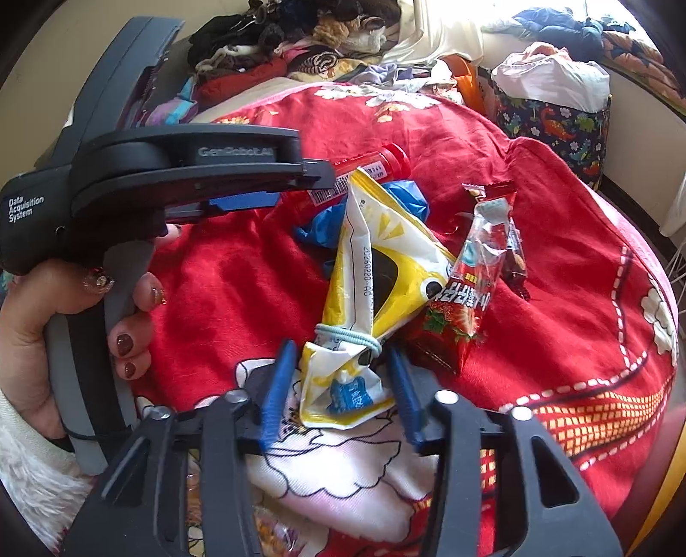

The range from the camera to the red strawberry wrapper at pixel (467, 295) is 10 centimeters.
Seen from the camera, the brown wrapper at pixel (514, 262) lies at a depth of 12 centimeters.
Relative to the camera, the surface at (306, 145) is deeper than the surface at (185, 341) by 11 centimeters.
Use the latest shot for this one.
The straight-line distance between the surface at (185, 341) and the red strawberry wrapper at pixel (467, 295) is 14 centimeters.
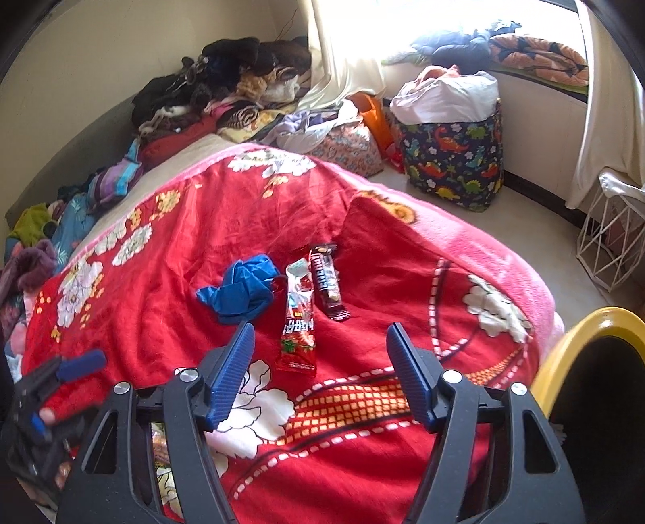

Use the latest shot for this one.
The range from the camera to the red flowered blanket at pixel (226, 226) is 31 centimeters.
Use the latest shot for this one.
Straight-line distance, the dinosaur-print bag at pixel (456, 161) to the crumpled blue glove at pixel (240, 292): 100 centimeters.
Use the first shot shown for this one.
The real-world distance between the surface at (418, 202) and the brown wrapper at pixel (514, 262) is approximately 6 centimeters.
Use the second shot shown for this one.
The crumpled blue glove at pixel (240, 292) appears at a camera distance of 21 centimeters.
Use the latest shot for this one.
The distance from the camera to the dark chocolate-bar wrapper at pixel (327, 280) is 21 centimeters.
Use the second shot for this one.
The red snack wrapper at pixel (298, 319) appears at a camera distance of 18 centimeters.
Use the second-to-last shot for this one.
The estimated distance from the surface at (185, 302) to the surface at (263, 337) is 5 centimeters.
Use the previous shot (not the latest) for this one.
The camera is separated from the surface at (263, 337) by 13 centimeters.
